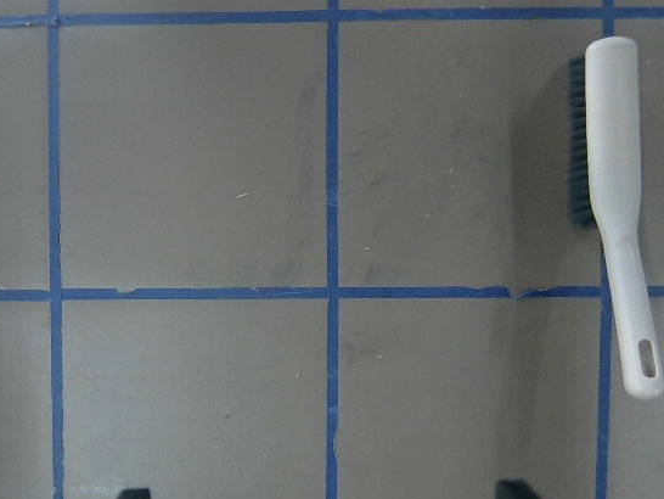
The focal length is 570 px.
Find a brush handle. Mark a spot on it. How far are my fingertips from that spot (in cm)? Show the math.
Where the fingertips would meet: pixel (319, 497), depth ~ 16.0 cm
Brush handle: pixel (611, 57), depth ~ 43.0 cm
Forward = object depth - fingertip depth = 43.0 - 16.0 = 27.0 cm
Right of the fingertips ~ 24.4 cm
Down from the fingertips ~ -23.9 cm
Distance = sqrt(forward**2 + right**2 + down**2) = sqrt(27.0**2 + 24.4**2 + (-23.9)**2) = 43.5 cm
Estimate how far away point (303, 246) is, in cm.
49.4
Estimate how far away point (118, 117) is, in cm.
49.2
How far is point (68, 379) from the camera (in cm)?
50.3
